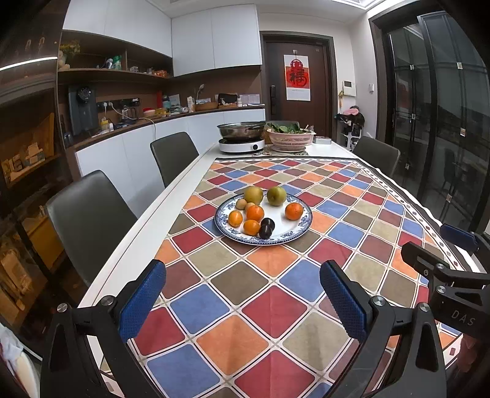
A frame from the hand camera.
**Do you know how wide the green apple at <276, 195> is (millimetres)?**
about 48 mm

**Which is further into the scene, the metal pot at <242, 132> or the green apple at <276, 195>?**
the metal pot

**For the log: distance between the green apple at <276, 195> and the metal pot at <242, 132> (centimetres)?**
about 56.6 cm

